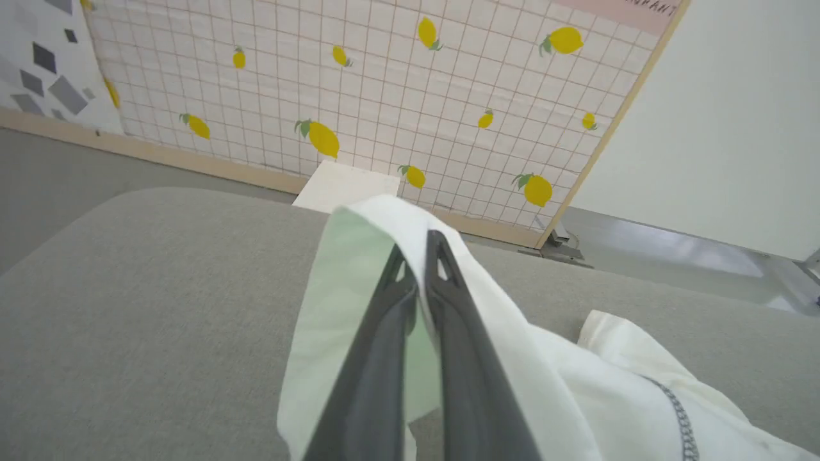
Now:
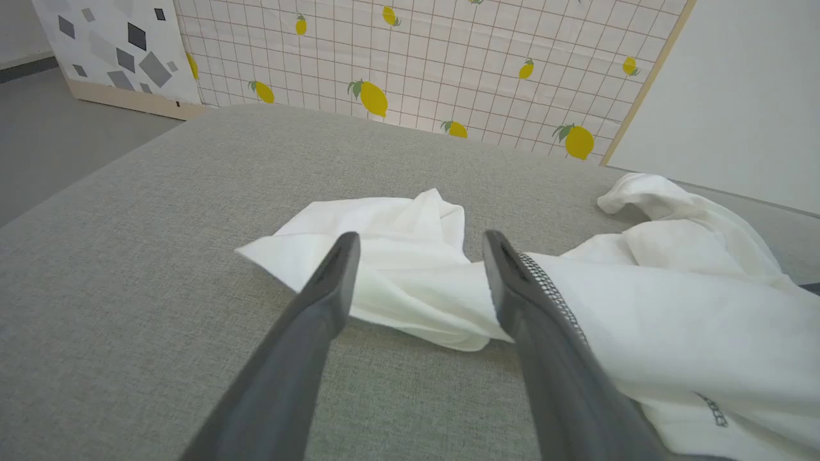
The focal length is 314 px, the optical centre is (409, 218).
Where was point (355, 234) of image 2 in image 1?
moved
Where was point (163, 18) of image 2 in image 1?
[74, 40]
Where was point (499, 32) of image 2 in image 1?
[458, 80]
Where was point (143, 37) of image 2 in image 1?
[52, 59]
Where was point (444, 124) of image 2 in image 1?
[401, 168]
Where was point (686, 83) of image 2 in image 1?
[640, 131]
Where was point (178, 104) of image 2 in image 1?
[97, 133]
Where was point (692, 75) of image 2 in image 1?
[646, 124]
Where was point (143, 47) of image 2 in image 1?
[53, 70]
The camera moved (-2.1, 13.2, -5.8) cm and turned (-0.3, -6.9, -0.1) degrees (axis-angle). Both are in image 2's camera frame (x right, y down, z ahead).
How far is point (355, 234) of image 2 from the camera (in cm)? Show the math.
In image 1: it moved, so can't triangulate
Depth ≈ 10.2 cm
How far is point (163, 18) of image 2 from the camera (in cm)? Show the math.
In image 1: (74, 40)
Lens distortion: too large to triangulate
Depth ≈ 85.0 cm
